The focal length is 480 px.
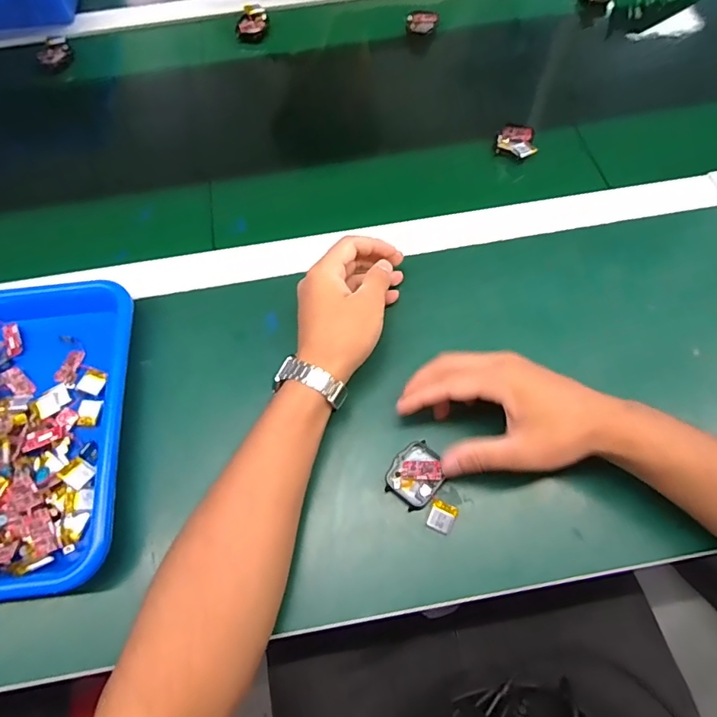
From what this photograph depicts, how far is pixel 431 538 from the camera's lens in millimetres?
357

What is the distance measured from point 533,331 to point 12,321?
1.507ft

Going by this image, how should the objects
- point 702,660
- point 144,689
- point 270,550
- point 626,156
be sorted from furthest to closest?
1. point 702,660
2. point 626,156
3. point 270,550
4. point 144,689

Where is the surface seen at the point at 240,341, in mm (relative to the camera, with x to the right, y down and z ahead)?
(-111, -16, 451)

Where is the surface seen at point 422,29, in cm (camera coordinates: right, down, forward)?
(7.9, -40.9, 59.8)

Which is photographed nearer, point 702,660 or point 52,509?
point 52,509

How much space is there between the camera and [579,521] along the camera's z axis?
14.19 inches

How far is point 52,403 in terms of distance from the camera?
0.39 metres

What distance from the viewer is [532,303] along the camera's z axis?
0.44 metres

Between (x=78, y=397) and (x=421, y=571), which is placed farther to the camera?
(x=78, y=397)

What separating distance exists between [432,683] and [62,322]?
51.7cm

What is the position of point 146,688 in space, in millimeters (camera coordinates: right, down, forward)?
(-114, 177, 259)

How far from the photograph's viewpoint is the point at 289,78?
1.05 metres

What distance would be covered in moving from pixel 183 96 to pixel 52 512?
1932 millimetres

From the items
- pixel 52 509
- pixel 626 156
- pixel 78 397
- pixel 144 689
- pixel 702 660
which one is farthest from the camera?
pixel 702 660

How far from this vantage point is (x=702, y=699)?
91.3 cm

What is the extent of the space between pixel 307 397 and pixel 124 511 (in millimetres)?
176

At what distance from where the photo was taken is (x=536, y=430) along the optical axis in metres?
0.32

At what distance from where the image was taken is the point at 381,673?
52.1 centimetres

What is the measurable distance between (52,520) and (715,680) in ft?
3.84

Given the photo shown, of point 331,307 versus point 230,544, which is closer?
point 230,544

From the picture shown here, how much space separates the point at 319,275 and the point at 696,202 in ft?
1.31

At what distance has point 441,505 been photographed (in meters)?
0.36
